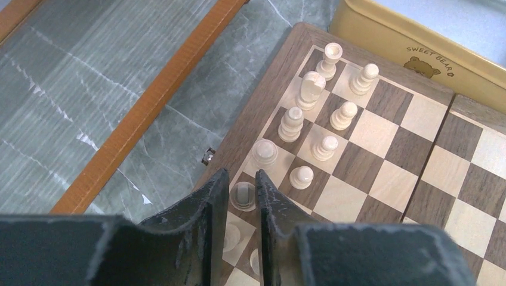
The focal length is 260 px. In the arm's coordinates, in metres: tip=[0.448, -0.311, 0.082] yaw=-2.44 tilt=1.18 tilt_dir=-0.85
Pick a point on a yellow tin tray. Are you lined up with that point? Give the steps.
Yellow tin tray: at (376, 29)
Spot straight below the gripper: (246, 185)
Offset right in the picture ≈ 0.104 m
Offset up in the picture ≈ 0.125 m
Picture right, in the arm's axes = (cos(yaw), sin(yaw)) = (cos(-2.44), sin(-2.44)) = (-0.764, -0.645)
Picture up, in the arm's axes = (-sin(yaw), cos(yaw)) = (0.645, -0.764)
Move = offset right × picture right + offset up × picture up = 0.104 × (-0.764, -0.645) + 0.125 × (0.645, -0.764) = (0.001, -0.163) m
Goal = tip + move = (0.448, -0.311) + (0.001, -0.163) = (0.449, -0.474) m
Distance to move = √(0.001² + (-0.163)²) = 0.163 m
Lined up (within 0.02 m)? 0.163 ≥ 0.02, so no
